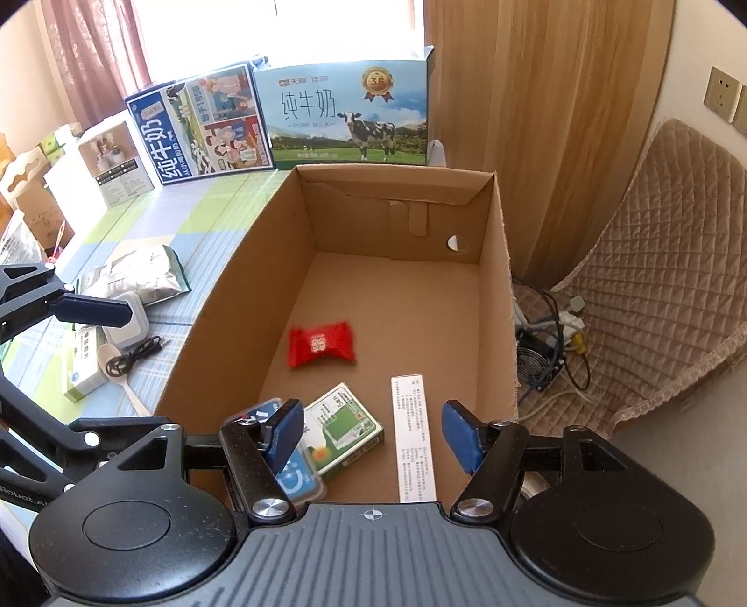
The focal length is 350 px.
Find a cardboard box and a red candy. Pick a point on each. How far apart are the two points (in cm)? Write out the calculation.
Cardboard box: at (346, 110), depth ≈ 45.3 cm
Red candy: at (330, 340), depth ≈ 33.9 cm
Difference across the image ≈ 33.3 cm
Depth difference = 45.3 − 33.9 = 11.4 cm
Total distance = √(difference across the image² + depth difference²) = √(33.3² + 11.4²) = 35.2 cm
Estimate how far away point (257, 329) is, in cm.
30.7
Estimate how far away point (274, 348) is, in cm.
34.5
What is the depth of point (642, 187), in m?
0.457
